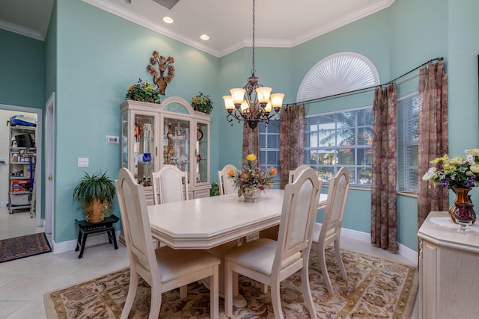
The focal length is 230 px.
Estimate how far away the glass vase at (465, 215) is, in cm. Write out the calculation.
Endpoints: (463, 202), (463, 233)
True span ~ 19.3 cm
Span in the image = 233 - 202 = 31 px
Depth = focal length * true span / span in the image = 230 * 19.3 / 31 = 143.2 cm
